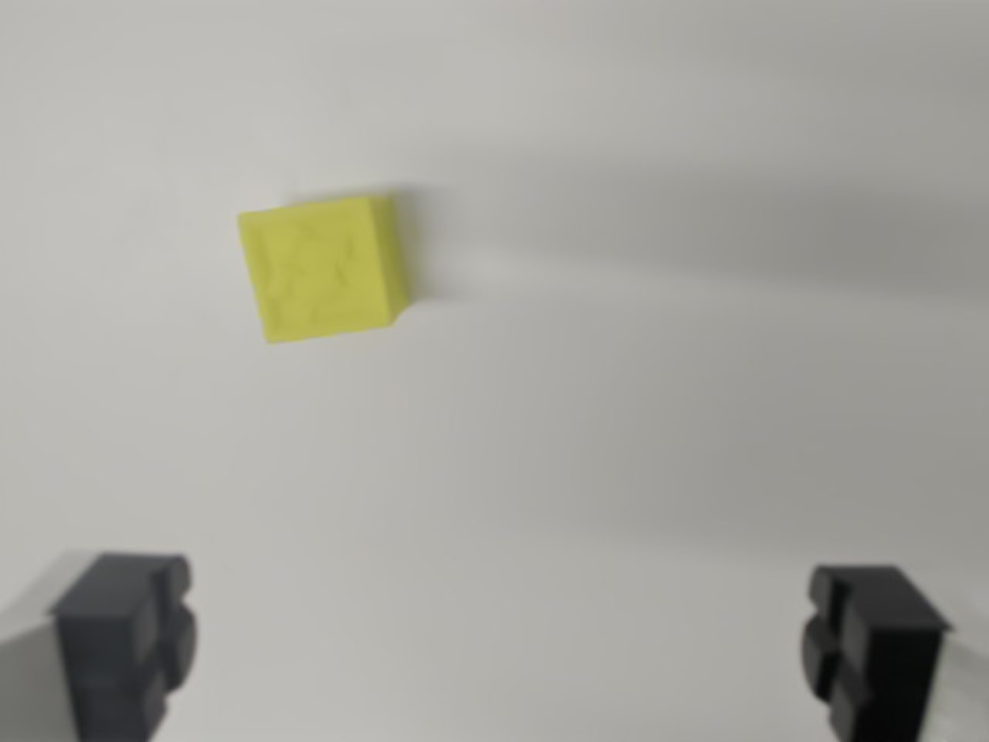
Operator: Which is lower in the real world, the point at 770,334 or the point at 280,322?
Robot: The point at 770,334
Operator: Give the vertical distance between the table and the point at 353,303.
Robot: 0.052 m
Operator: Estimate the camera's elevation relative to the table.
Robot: 0.373 m
